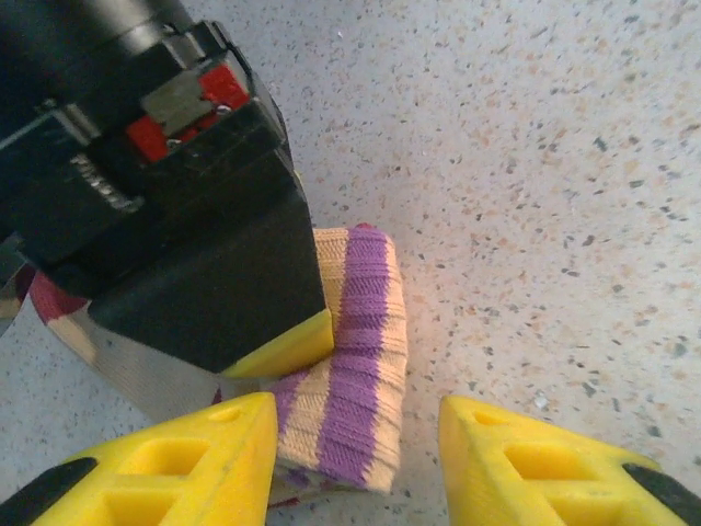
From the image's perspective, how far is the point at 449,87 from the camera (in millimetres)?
175

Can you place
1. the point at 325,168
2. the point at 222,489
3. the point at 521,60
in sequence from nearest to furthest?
1. the point at 222,489
2. the point at 521,60
3. the point at 325,168

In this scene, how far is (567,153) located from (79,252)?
14.9cm

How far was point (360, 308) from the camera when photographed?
0.438ft

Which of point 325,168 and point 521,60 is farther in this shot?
point 325,168

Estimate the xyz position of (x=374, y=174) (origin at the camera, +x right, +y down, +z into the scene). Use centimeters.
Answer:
(1.0, -3.7, 18.0)

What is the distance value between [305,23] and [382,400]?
0.202 meters

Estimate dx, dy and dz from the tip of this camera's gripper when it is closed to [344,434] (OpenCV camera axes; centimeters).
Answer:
(-0.3, 1.3, 2.4)

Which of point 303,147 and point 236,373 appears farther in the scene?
point 303,147

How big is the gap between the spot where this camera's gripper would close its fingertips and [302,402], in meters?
0.034

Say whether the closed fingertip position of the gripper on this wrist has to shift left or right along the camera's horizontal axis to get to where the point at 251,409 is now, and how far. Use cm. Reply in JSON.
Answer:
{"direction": "left", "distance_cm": 2.0}

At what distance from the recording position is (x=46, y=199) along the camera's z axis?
0.212 feet

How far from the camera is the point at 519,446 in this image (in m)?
0.069

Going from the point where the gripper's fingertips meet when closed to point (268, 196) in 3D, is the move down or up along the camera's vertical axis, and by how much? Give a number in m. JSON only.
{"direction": "up", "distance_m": 0.050}

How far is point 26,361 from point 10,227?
0.252 m

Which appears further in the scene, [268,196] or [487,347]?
[487,347]

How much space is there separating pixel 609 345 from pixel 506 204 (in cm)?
5.6

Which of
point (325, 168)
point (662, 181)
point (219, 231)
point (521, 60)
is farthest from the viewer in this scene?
point (325, 168)

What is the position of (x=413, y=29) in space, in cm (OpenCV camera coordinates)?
(2.9, -10.6, 19.2)

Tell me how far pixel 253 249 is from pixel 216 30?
0.152 ft

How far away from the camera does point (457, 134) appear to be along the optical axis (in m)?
0.167

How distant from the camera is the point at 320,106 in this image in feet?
0.674

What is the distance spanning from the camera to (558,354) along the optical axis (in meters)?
0.130

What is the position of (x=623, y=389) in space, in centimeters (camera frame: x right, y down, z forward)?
(7.8, 3.6, 12.0)

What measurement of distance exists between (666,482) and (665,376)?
0.237ft

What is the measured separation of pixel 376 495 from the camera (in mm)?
143

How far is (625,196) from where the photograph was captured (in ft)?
0.437
